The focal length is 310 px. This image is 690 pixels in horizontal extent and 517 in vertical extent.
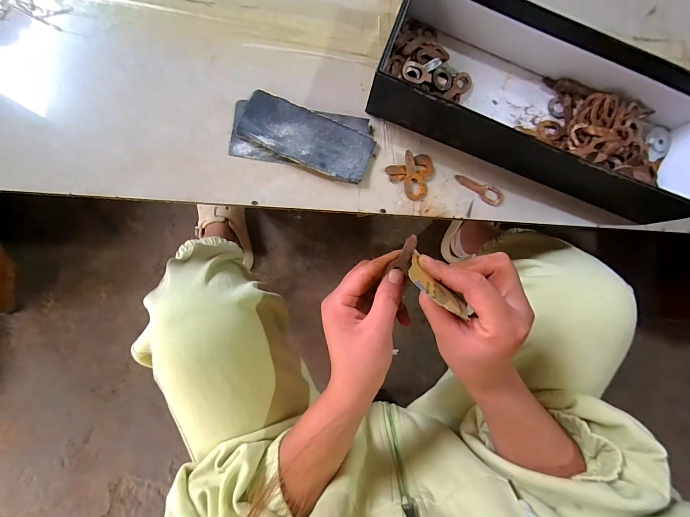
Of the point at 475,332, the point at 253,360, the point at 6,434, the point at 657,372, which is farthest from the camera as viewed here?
the point at 657,372

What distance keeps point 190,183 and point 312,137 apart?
133mm

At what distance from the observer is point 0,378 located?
26.67 inches

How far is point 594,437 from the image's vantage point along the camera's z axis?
0.949 feet

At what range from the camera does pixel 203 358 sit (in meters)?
0.28

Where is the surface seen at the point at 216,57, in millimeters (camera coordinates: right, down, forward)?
(-134, -209, 321)

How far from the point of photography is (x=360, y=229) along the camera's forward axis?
2.531 ft

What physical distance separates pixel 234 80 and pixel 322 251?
1.566 feet

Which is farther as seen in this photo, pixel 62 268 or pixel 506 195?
pixel 62 268

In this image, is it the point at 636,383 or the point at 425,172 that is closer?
the point at 425,172

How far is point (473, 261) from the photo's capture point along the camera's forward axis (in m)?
0.25

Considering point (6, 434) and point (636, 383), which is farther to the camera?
point (636, 383)

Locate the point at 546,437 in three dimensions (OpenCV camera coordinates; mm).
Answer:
(187, 166, 288)

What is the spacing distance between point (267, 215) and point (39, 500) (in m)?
0.80

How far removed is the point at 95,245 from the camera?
2.330 feet

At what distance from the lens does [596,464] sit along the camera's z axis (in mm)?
294

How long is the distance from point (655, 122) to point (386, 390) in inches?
26.27

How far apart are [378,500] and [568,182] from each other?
0.39 m

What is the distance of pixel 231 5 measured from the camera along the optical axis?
0.33m

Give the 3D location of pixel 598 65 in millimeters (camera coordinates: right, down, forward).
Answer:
(264, -201, 322)

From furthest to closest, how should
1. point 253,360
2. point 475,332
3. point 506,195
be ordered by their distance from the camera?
point 506,195 > point 253,360 > point 475,332

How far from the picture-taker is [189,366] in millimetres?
273

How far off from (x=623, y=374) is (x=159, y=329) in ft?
3.59
